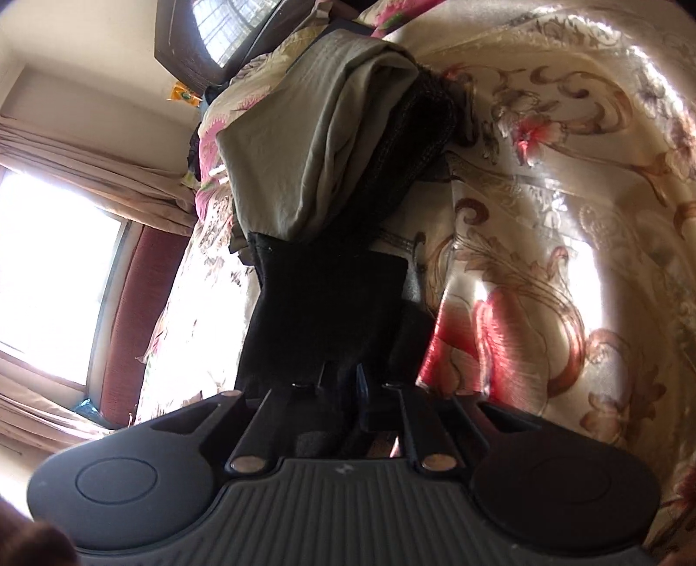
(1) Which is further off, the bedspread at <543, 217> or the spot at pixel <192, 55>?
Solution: spot at pixel <192, 55>
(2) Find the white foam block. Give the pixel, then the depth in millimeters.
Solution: white foam block not found
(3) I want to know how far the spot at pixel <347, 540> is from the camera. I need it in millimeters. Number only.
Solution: 38
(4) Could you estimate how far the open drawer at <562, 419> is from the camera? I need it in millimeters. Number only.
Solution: no open drawer in view
